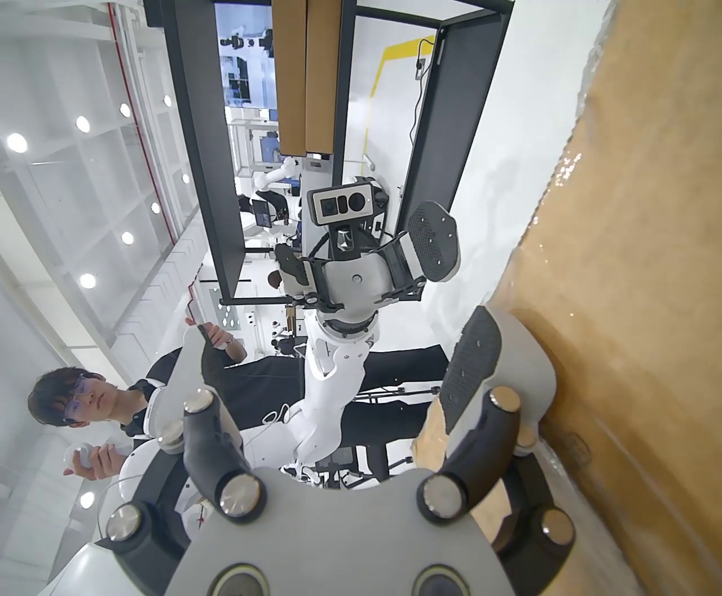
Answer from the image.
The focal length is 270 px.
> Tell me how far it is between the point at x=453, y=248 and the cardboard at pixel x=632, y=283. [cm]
11.5cm.
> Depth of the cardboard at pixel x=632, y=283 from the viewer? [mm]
68mm.
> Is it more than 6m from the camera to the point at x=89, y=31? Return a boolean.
False
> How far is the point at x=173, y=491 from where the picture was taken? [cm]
6.9cm.
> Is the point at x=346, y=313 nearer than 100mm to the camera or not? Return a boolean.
False
